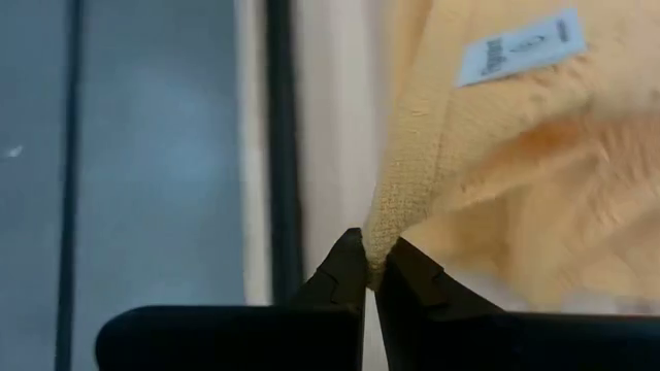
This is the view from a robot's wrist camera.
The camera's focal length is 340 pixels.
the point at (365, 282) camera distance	0.073 m
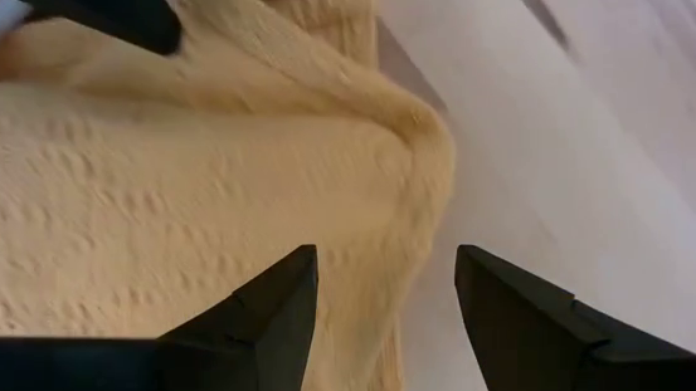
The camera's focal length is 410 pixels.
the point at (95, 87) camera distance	0.149 m
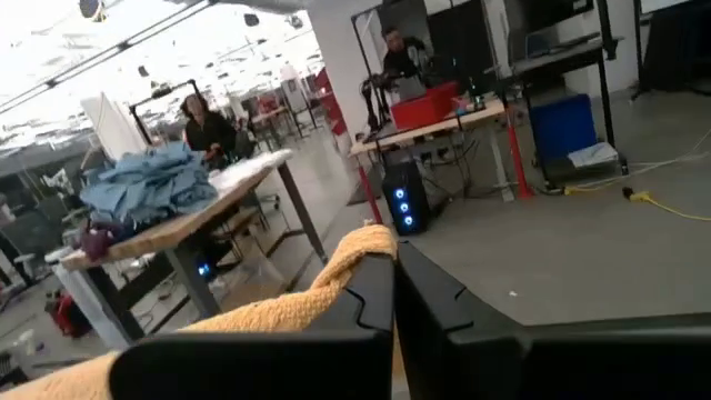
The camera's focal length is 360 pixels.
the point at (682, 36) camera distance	3.456 m
